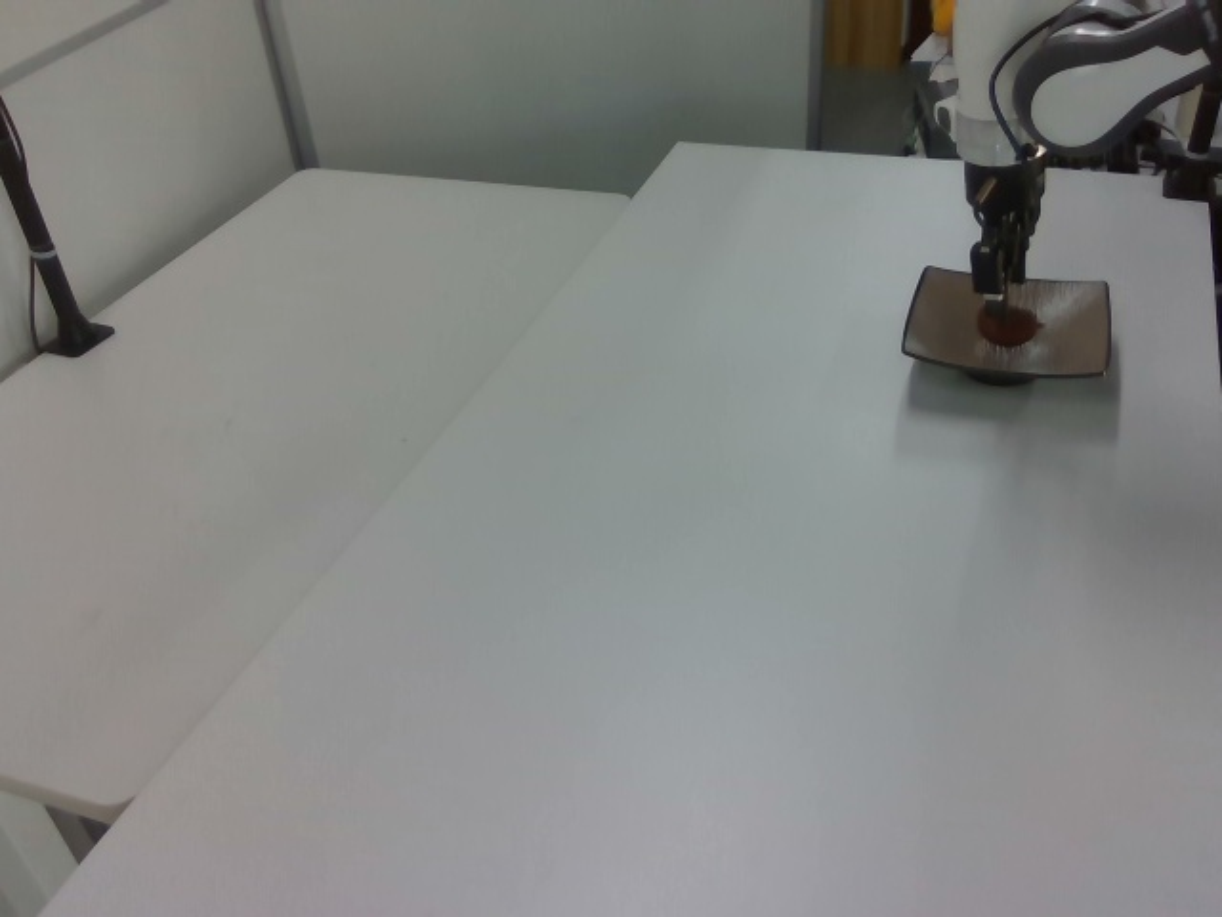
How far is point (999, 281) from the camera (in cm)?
116.3
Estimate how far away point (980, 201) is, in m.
1.141
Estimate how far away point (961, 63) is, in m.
1.056
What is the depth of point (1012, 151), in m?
1.085
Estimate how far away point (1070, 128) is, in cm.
94.8
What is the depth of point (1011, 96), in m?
1.053
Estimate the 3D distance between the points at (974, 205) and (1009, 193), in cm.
3.8
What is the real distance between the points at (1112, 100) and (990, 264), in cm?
24.2
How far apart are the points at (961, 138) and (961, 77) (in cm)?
6.3
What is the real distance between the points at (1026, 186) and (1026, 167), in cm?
1.8
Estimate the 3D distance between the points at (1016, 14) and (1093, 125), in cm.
13.5
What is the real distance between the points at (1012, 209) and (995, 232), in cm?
3.0
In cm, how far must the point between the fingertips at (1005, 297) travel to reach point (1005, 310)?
3.6
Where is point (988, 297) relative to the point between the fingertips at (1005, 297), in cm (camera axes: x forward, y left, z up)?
-3.9, 3.1, -0.5
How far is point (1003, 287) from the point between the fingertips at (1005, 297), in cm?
7.3
